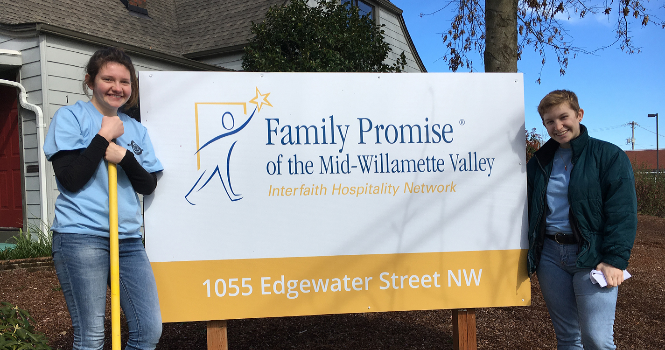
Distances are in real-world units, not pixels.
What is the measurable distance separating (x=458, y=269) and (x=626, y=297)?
300 cm

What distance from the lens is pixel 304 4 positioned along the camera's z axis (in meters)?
6.72

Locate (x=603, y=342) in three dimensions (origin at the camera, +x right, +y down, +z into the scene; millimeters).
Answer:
(1269, 786, 2031)

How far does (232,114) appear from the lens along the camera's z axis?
2328 millimetres

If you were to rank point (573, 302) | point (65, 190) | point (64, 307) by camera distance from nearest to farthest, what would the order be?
point (65, 190) → point (573, 302) → point (64, 307)

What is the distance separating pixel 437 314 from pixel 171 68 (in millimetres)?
6181

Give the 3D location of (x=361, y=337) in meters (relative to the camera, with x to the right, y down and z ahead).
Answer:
(0.23, 1.27, 3.39)

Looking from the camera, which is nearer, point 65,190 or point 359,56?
point 65,190

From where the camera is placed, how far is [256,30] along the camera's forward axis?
22.4 feet

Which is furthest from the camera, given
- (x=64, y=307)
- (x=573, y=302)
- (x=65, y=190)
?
(x=64, y=307)

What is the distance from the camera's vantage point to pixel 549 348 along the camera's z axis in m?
3.17

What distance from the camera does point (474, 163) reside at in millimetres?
2467

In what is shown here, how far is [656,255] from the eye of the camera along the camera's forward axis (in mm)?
6070

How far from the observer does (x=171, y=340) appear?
11.1ft

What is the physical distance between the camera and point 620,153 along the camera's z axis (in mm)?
2061

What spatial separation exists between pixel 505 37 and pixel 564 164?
74.3 inches

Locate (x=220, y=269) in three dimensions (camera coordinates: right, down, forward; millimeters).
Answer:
(-605, 508, 2330)

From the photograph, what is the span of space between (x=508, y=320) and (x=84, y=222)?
3334 millimetres

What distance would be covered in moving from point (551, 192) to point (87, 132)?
223 cm

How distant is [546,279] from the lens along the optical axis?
2.24 meters

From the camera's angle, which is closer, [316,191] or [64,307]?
[316,191]

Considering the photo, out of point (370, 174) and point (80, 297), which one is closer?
point (80, 297)

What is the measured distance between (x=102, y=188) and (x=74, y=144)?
217mm
